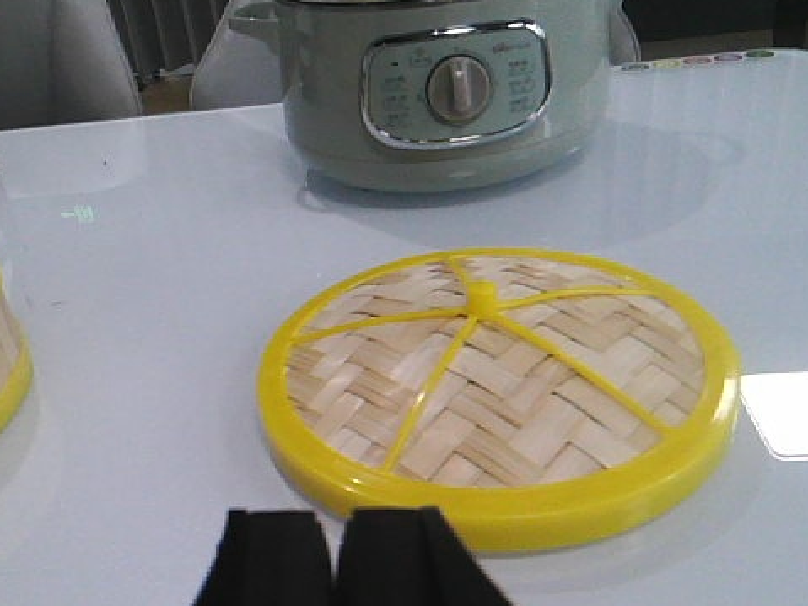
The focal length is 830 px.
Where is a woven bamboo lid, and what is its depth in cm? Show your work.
Pixel: (542, 395)
Endpoints: (260, 400), (736, 400)
Span in the image = 736 - 260 = 476 px
True span ≈ 20.3 cm
Distance from the camera = focal length × true span / span in the image = 830 × 20.3 / 476 = 35.4 cm
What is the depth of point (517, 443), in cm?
32.5
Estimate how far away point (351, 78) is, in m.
0.54
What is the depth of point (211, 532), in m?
0.34
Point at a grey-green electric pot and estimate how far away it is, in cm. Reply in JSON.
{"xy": [437, 75], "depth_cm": 51.5}
